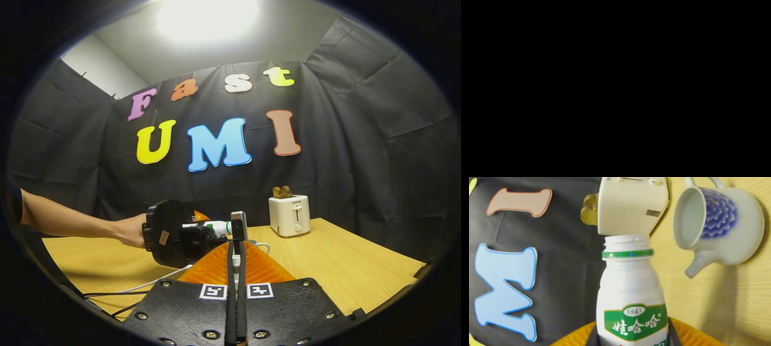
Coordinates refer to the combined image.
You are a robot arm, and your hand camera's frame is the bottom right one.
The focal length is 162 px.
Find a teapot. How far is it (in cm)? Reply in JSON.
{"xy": [725, 230], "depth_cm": 10.3}
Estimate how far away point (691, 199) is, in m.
0.136
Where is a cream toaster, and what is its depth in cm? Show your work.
Position in the image: (631, 202)
Edges: (597, 200), (668, 205)
Apparent size = sqrt((668 - 597)**2 + (205 - 200)**2) = 71 px
Actual size ~ 16.2 cm
Distance from the camera = focal length * actual size / apparent size = 162 * 16.2 / 71 = 37.0 cm
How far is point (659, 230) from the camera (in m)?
0.421
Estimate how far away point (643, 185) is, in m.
0.345
